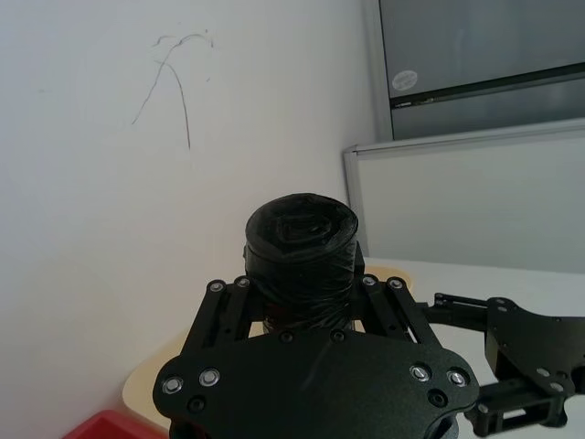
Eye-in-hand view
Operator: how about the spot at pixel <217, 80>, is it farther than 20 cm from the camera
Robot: yep
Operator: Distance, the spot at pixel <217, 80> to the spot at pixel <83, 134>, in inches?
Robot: 8.0 in
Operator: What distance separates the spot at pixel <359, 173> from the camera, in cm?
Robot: 89.0 cm
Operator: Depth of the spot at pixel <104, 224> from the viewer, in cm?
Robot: 37.9 cm
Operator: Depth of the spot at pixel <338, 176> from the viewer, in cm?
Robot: 87.3 cm
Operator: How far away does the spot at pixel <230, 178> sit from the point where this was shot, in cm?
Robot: 52.6 cm
